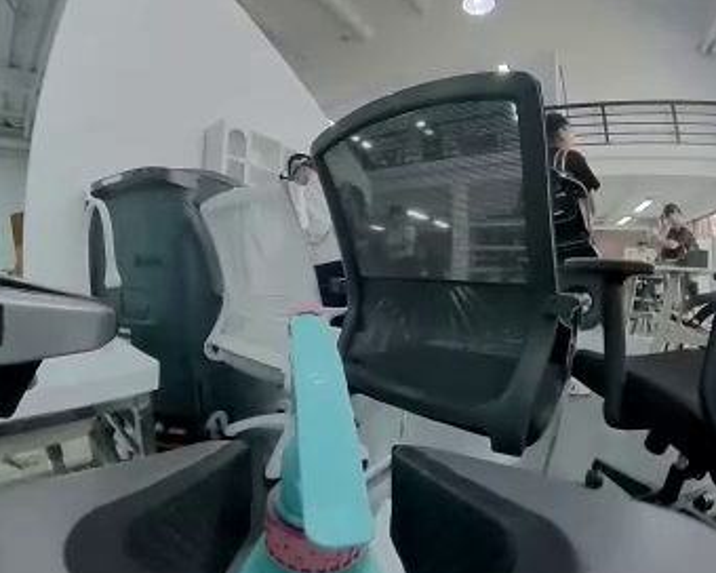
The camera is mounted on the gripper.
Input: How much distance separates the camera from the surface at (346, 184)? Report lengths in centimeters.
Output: 66.4 centimeters or so.
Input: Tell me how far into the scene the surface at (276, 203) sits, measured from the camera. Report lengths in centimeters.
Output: 73.4 centimeters or so.
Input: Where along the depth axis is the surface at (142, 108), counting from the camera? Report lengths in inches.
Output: 57.9 inches or so.
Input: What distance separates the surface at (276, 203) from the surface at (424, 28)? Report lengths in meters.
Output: Looks like 6.509 meters.
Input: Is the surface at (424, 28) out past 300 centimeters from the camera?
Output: Yep.
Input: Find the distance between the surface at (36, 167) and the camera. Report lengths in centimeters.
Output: About 81.7 centimeters.
